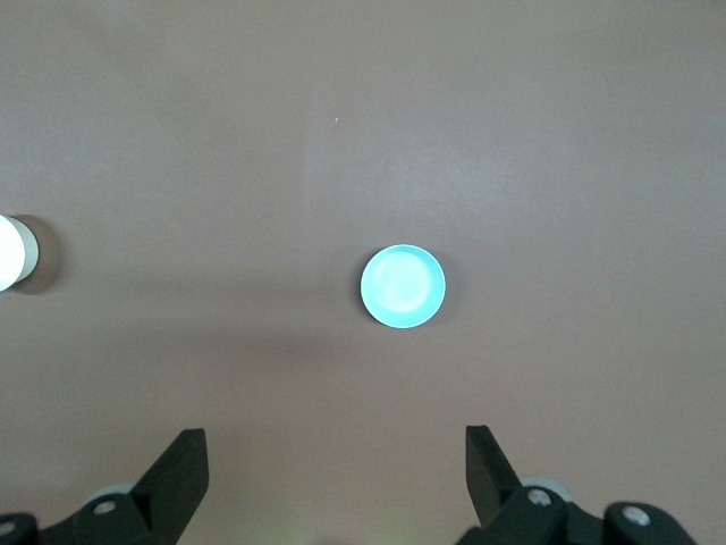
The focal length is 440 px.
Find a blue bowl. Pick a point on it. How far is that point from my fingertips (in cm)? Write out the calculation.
Where the fingertips would meet: pixel (336, 434), depth ~ 16.4 cm
Blue bowl: pixel (402, 283), depth ~ 66.3 cm
Ahead = object depth - fingertip depth = 66.3 - 16.4 = 49.9 cm
Right of the fingertips ~ 6.5 cm
Down from the fingertips ~ -4.6 cm
Total distance = sqrt(ahead**2 + right**2 + down**2) = sqrt(49.9**2 + 6.5**2 + (-4.6)**2) = 50.5 cm
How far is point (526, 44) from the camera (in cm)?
62.8
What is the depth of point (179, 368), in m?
0.69
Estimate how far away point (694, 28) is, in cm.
62.6
